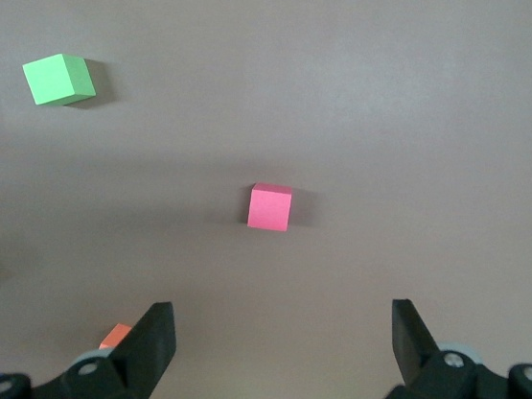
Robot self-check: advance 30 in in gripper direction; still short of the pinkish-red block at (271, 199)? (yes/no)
No.
